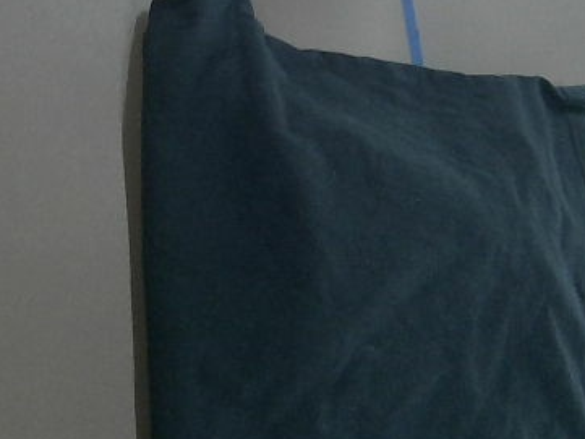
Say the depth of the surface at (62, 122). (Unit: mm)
About 307 mm.
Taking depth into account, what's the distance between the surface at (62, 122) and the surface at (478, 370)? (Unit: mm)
About 242 mm.
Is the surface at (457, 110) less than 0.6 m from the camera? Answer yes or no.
Yes.
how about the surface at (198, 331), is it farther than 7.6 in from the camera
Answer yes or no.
Yes.
